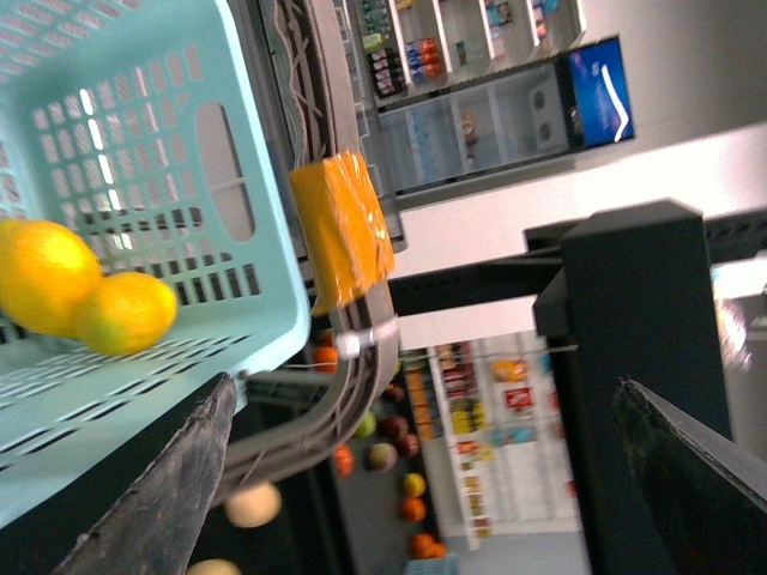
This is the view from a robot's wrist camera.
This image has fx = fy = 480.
Question: In this image, how far are the gripper's fingertips from the pale teal basket at (180, 72)? Answer in meters.
Answer: Approximately 0.351 meters.

Question: How far should you strafe to line up with the lemon at (126, 314)? Answer in meters.
Answer: 0.180 meters to the left or so.

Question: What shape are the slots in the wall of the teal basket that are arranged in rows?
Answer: Small, roughly rectangular

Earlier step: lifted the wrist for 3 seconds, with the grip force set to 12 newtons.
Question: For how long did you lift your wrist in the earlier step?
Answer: I lifted my wrist for 3 seconds.

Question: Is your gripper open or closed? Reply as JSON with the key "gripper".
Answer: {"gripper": "open"}

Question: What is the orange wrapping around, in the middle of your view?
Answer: The orange wrapping is around the bundle of cables running past the teal basket.

